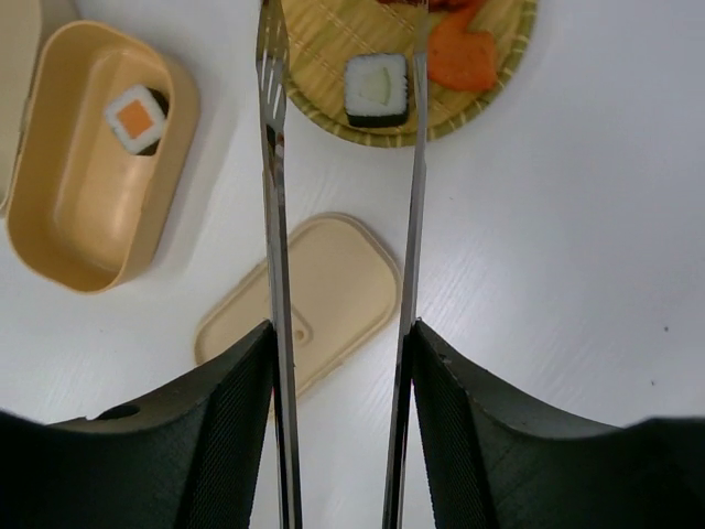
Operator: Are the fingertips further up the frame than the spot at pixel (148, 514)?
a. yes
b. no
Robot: a. yes
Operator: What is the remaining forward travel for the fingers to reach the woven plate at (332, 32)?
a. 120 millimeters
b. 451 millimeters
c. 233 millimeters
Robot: c. 233 millimeters
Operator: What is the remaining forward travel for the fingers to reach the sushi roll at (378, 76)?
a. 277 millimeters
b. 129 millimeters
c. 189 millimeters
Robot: c. 189 millimeters
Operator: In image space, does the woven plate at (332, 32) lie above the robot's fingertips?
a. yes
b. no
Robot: a. yes
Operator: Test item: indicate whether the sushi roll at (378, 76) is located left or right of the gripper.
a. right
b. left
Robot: a. right
